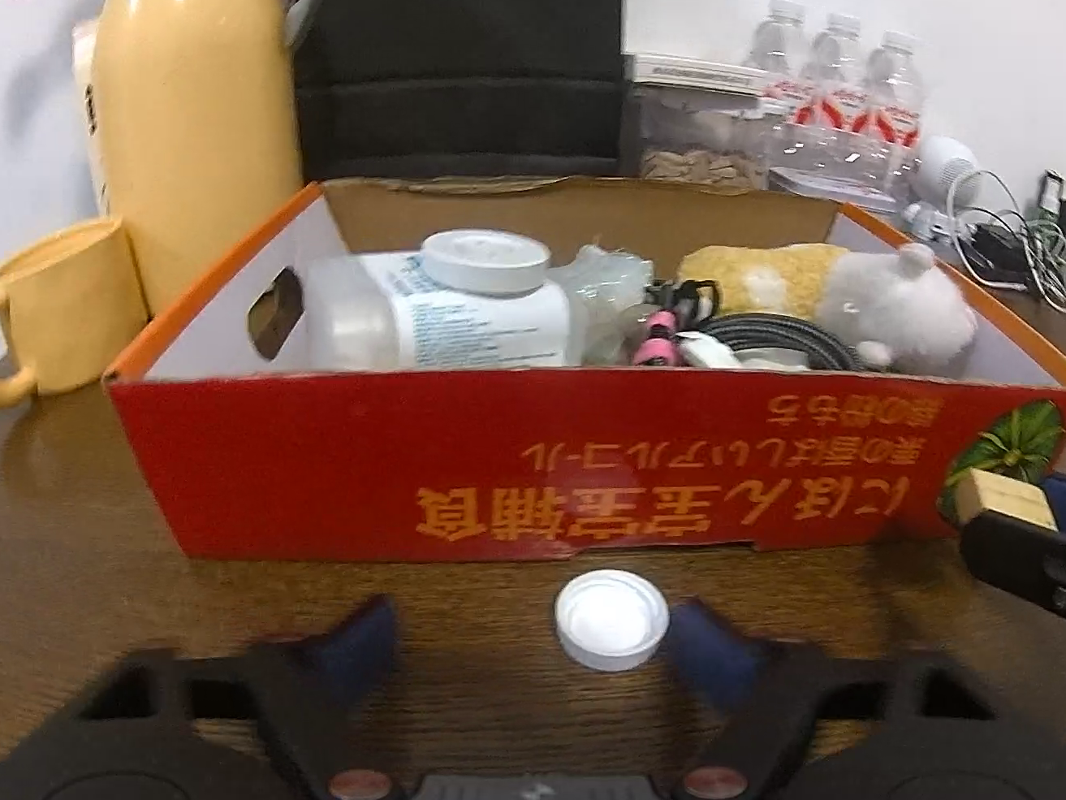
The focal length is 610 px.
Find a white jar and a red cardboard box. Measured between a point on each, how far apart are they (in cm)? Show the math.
White jar: pixel (446, 307), depth ≈ 17.0 cm
Red cardboard box: pixel (463, 469), depth ≈ 15.7 cm
Offset across the image ≈ 4.7 cm
Depth offset = 17.0 - 15.7 = 1.3 cm
Straight-line distance = √(offset across the image² + depth offset²) = √(4.7² + 1.3²) = 4.9 cm
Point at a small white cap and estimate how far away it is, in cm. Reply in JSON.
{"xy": [609, 621], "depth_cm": 15.7}
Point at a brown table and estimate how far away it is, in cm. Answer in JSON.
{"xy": [57, 567], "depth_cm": 17.2}
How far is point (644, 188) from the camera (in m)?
0.32
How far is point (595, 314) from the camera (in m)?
0.23
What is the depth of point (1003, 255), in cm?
48.7
